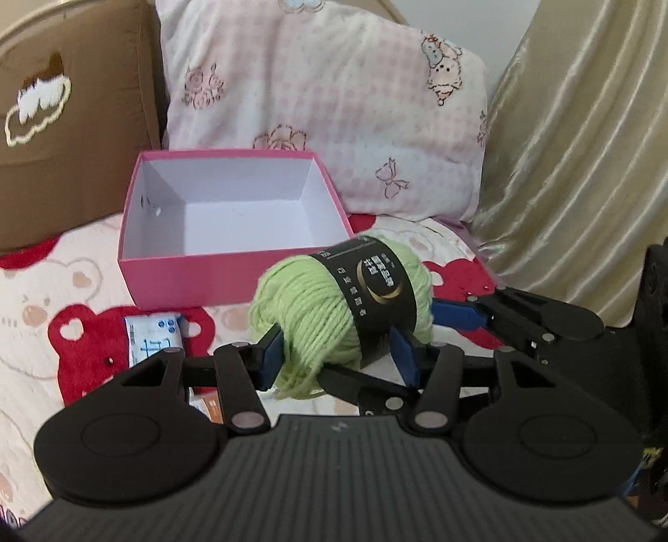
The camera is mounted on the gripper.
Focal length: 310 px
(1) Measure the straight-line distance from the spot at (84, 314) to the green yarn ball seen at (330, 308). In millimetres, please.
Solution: It's about 380 mm.
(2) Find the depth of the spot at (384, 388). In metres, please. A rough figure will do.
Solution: Depth: 0.12 m.
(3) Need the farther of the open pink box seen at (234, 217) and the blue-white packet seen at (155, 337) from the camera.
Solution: Looks like the open pink box.
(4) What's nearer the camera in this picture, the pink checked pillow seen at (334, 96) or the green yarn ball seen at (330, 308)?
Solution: The green yarn ball is closer to the camera.
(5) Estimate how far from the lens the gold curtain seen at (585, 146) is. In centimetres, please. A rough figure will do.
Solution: Estimated at 61 cm.
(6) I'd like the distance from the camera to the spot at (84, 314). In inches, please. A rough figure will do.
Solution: The camera is 12 in from the spot at (84, 314).
